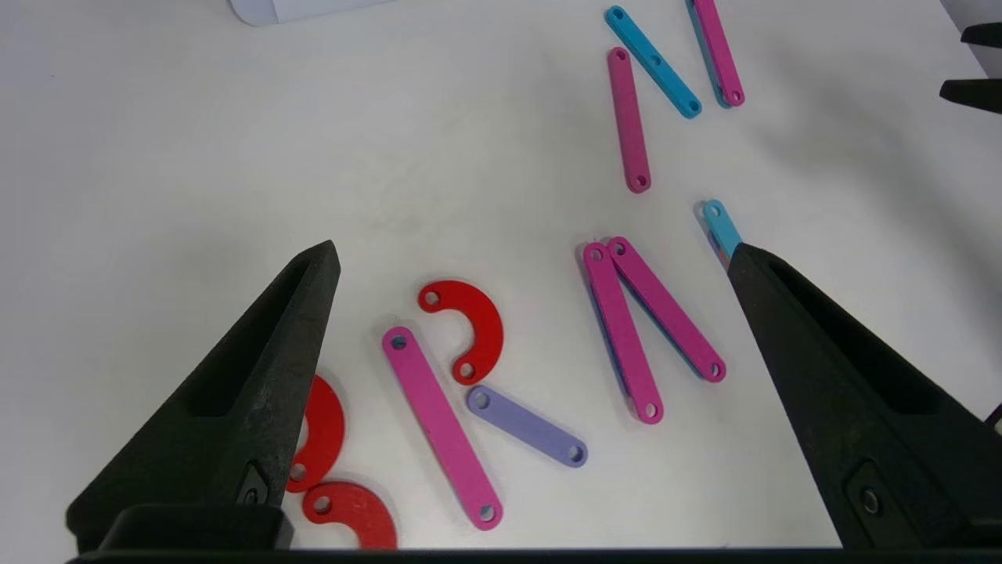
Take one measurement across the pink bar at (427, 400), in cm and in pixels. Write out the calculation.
Real size ≈ 13.0 cm
Edge pixels: (390, 329), (493, 527)
Size in the image = √((493 − 390)² + (527 − 329)²) = 223 px
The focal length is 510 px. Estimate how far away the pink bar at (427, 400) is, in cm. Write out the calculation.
Depth = focal length × real size / size in the image = 510 × 13.0 / 223 = 29.7 cm
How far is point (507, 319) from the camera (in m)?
0.34
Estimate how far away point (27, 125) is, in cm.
28.4
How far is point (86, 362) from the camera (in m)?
0.26
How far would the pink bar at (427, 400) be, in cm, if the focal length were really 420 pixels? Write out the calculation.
Depth = focal length × real size / size in the image = 420 × 13.0 / 223 = 24.5 cm
